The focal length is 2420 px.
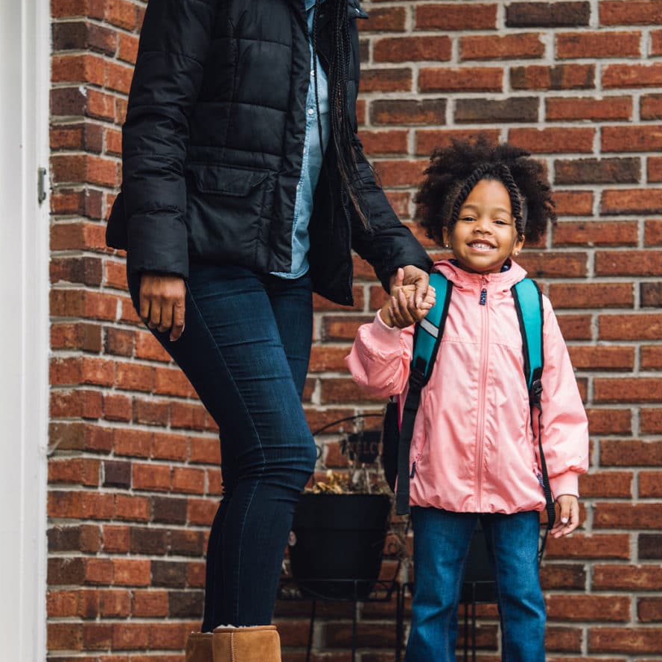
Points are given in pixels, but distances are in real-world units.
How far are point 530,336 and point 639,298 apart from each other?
1.60 metres

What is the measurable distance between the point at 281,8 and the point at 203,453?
2.85 metres

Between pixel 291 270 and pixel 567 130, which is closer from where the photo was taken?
pixel 291 270

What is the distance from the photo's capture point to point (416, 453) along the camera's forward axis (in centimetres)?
597

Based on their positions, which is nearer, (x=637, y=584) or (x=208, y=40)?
(x=208, y=40)

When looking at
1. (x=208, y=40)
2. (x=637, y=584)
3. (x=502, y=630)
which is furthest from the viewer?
(x=637, y=584)

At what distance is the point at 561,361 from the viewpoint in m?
6.06

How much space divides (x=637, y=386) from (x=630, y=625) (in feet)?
2.40

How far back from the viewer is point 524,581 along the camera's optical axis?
587cm

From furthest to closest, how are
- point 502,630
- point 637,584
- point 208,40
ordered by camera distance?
point 637,584, point 502,630, point 208,40

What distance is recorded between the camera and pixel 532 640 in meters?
5.85

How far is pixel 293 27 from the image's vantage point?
4835 mm

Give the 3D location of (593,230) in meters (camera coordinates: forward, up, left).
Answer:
(7.57, 0.31, -0.82)

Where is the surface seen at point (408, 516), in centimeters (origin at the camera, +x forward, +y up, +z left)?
(750, -57, -24)

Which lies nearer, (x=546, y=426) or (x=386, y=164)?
(x=546, y=426)

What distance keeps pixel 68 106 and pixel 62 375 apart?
76cm

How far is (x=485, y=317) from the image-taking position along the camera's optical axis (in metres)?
5.98

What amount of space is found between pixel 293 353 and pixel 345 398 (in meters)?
2.74

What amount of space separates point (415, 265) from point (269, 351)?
2.39 ft

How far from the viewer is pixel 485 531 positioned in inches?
235

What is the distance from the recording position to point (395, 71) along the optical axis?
25.4 feet

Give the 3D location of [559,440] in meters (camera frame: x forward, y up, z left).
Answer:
(5.97, -0.27, -0.56)

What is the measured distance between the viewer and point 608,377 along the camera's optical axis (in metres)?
7.50
